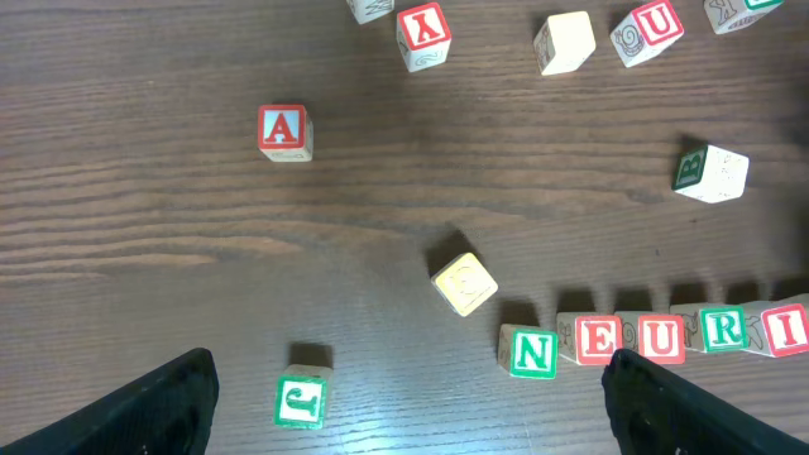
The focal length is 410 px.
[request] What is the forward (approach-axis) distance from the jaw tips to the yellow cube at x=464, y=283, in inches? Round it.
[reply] About 6 in.
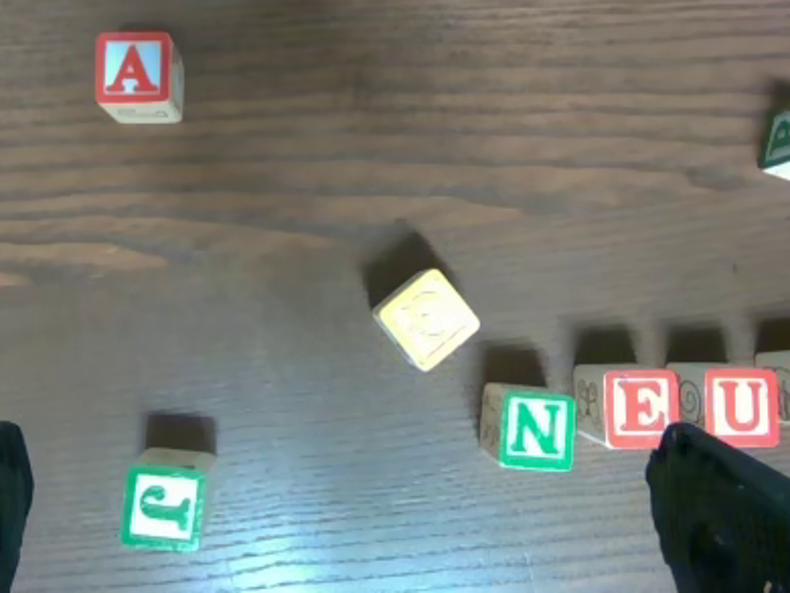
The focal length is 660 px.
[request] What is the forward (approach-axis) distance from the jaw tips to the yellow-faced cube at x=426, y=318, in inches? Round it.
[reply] About 6 in.
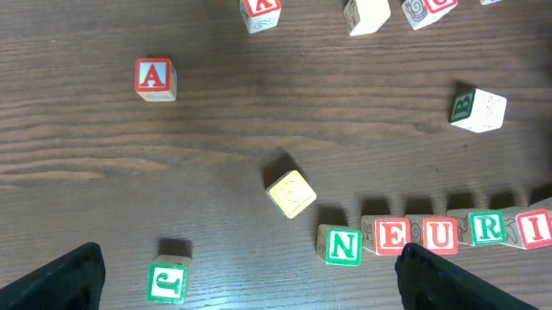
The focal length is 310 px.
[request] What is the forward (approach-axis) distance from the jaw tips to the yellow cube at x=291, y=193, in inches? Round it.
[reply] About 6 in.
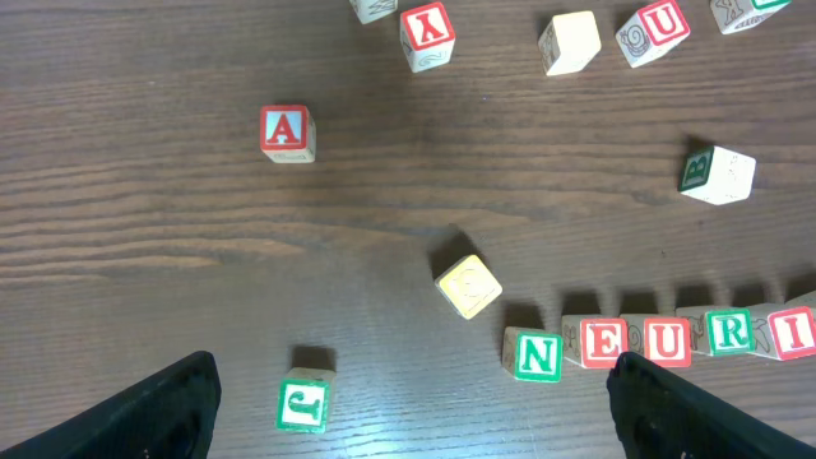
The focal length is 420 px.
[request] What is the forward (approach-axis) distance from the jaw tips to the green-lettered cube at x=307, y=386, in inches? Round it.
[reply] About 4 in.
